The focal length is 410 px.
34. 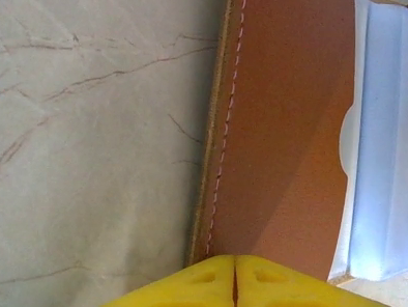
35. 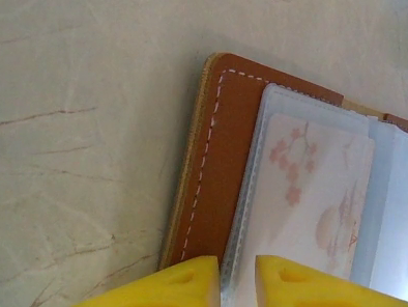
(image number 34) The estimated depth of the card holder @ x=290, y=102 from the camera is 0.100 meters.
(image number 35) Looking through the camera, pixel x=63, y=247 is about 0.074 meters away.
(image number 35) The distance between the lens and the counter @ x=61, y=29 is 0.067 meters.
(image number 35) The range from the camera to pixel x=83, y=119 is 0.072 meters.
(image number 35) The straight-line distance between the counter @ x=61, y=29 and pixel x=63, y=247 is 0.037 meters.
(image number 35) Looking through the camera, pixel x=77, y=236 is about 0.076 meters away.
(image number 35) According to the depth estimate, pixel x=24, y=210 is 0.068 meters from the camera.
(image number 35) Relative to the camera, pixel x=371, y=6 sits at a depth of 0.142 meters.
